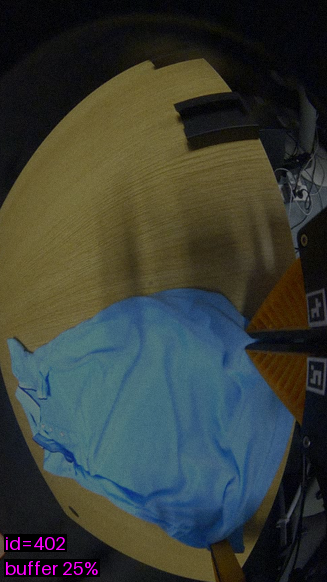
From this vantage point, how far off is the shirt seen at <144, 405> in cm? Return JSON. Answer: {"estimate_cm": 19.3}
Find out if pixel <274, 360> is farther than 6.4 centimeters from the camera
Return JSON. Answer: {"estimate": true}
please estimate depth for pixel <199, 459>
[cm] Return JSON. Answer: {"estimate_cm": 15.8}
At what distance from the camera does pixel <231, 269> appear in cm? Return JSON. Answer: {"estimate_cm": 16.4}
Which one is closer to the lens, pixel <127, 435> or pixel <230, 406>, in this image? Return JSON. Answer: {"estimate": "pixel <230, 406>"}
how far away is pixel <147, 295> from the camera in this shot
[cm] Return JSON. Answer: {"estimate_cm": 19.8}
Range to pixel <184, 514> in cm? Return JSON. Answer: {"estimate_cm": 15.9}
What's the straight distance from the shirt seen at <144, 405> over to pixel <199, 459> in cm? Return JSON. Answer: {"estimate_cm": 8.5}
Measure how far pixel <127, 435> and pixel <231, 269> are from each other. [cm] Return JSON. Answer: {"estimate_cm": 21.3}
